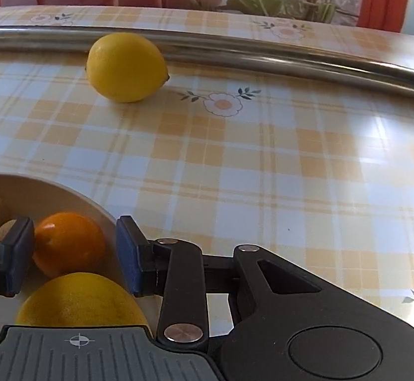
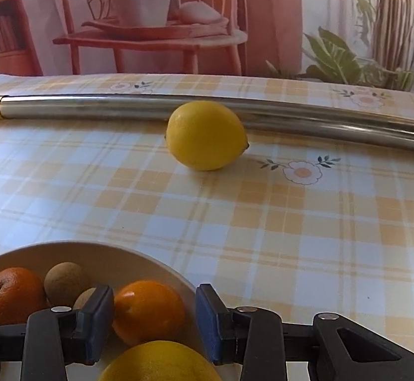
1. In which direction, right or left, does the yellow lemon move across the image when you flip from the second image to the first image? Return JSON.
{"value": "left"}
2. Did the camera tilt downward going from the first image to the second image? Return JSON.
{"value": "no"}
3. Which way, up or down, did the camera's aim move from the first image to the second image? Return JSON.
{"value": "up"}
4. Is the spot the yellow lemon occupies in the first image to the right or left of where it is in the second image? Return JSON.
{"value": "left"}
